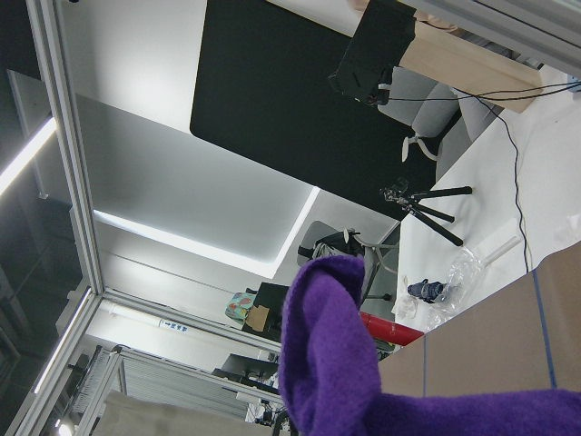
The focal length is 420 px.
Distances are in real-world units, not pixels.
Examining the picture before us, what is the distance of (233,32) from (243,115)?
1.954 ft

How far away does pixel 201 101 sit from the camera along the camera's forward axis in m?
3.044

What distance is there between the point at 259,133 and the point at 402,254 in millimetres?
1738

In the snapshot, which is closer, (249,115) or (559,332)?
(559,332)

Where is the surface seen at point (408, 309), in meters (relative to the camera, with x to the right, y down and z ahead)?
(0.410, 0.324, 1.466)

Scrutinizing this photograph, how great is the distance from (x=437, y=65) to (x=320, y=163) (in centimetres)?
199.1

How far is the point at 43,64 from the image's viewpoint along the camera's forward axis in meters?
0.641

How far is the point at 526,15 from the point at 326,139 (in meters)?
2.565

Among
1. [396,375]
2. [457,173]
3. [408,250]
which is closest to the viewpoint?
[396,375]

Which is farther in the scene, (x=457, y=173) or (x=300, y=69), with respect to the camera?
(x=300, y=69)

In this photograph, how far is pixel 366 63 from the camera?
120.5 centimetres

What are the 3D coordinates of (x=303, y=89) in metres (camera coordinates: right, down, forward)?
(0.079, -0.836, 2.761)

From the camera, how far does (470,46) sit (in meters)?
1.180

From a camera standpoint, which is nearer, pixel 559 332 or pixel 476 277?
pixel 559 332

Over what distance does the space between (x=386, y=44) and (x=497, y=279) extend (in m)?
0.693

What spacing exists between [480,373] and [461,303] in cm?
34.1

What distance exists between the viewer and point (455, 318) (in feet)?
3.356

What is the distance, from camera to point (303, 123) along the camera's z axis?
2.942m

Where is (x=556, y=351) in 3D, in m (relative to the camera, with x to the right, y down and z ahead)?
(0.443, 0.227, 0.700)

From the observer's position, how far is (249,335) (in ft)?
4.525

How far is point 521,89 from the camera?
1177 millimetres

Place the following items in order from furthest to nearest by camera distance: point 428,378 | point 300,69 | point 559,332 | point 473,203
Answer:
point 300,69, point 473,203, point 428,378, point 559,332

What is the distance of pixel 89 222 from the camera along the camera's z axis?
3.227 ft
